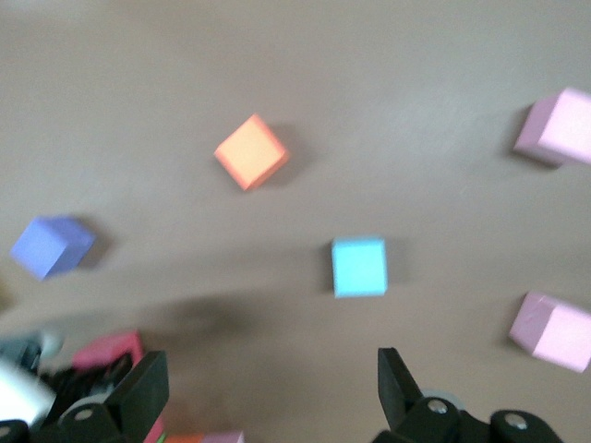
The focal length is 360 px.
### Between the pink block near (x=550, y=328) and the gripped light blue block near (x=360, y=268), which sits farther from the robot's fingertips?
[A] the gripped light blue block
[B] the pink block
[B]

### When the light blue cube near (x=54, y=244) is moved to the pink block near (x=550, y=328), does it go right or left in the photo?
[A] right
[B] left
[A]

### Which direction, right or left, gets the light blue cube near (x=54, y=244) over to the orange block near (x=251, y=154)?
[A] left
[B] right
[B]

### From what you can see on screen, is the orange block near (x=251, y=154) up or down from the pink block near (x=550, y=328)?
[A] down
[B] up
[B]

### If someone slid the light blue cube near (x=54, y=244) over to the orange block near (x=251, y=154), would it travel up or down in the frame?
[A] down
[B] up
[B]

